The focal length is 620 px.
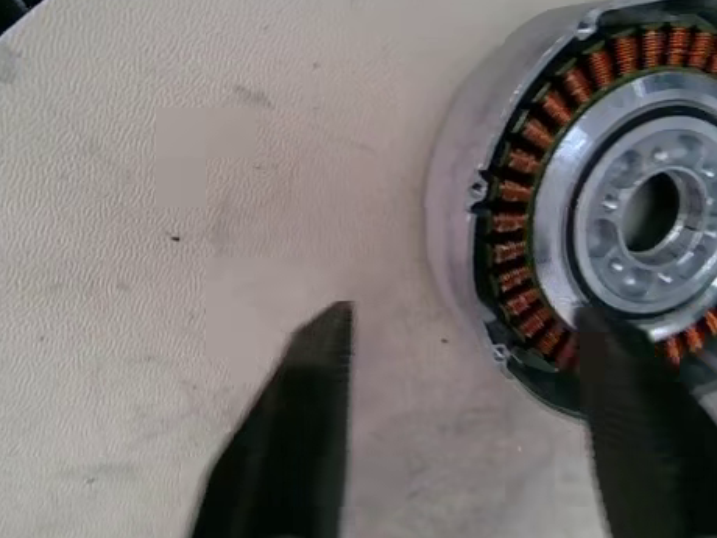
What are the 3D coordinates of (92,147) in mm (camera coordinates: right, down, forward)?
(-49, -23, 117)

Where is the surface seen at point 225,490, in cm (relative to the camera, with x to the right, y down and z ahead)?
(-1.4, 2.3, 6.7)

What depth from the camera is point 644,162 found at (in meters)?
0.119

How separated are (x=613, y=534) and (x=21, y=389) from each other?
0.359ft

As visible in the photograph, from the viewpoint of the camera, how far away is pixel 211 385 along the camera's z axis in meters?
0.135

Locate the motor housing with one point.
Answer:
(639, 192)

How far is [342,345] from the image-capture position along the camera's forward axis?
8.9cm

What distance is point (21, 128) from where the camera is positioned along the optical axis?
0.113m

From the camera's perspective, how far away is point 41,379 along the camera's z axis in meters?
0.126

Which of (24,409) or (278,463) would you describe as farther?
(24,409)

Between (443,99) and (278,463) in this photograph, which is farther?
(443,99)

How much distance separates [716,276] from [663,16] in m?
0.058

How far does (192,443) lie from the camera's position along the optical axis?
0.450 ft

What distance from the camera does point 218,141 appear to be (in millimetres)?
122

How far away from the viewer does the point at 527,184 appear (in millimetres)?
116

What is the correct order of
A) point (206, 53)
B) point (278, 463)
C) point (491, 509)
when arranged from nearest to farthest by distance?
point (278, 463) < point (206, 53) < point (491, 509)

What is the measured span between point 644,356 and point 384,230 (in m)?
0.067

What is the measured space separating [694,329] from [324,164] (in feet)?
0.293
